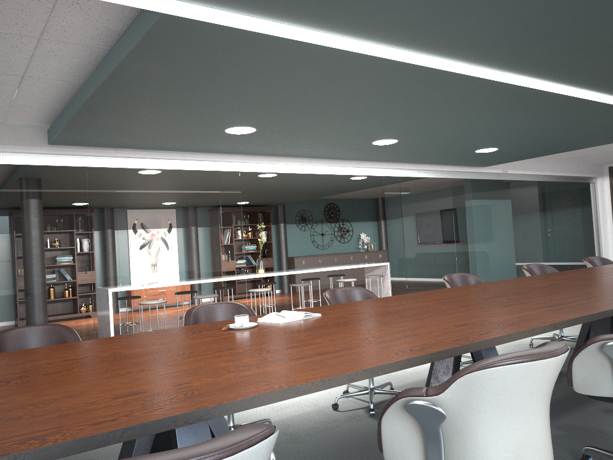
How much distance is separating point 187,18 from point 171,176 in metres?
3.03

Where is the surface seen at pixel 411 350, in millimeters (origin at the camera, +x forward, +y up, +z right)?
(1743, -394, 345)

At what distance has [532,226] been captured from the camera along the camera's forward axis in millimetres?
8439

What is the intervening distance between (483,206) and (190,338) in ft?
20.9

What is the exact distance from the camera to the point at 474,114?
4259 millimetres

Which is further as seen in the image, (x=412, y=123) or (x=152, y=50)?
(x=412, y=123)

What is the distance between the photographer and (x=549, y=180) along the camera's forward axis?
8761 mm

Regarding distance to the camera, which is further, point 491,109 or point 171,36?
point 491,109

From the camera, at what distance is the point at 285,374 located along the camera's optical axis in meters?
1.52

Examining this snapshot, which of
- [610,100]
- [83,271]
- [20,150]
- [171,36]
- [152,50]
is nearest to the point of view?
[171,36]

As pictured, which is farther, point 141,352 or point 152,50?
point 152,50

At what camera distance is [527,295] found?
303 cm

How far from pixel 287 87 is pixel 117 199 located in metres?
2.32

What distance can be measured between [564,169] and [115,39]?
26.6 feet

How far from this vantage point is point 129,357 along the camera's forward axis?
1.92 m

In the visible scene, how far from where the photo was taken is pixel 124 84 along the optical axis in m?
2.96

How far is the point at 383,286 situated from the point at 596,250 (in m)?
3.97

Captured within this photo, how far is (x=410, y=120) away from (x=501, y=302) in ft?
6.54

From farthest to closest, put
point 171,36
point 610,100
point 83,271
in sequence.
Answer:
point 83,271 > point 610,100 > point 171,36

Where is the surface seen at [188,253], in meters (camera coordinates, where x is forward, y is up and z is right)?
(5.14, -0.22, -1.14)

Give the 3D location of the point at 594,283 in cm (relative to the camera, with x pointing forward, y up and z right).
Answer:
(349, -35, 189)

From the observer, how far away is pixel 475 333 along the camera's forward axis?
1969 mm

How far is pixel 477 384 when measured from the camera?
1.36 m
